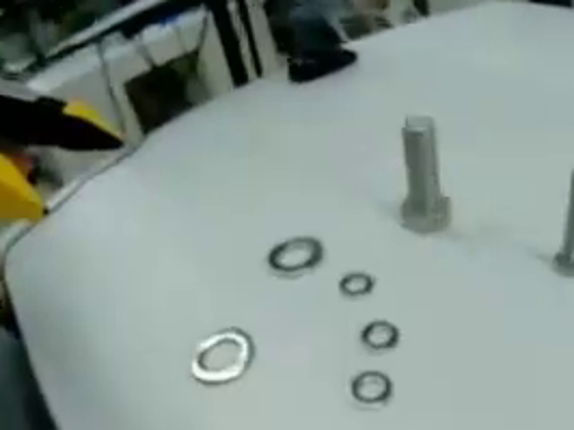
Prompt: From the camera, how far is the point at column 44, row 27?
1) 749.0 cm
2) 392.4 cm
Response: 2

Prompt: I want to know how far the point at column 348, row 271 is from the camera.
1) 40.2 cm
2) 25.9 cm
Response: 2

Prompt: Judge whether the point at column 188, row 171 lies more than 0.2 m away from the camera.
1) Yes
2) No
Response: 1

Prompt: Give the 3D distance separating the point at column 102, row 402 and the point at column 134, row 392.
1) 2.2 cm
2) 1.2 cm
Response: 1

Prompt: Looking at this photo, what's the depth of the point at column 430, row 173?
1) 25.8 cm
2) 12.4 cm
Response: 1

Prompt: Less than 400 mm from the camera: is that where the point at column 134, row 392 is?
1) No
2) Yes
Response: 2

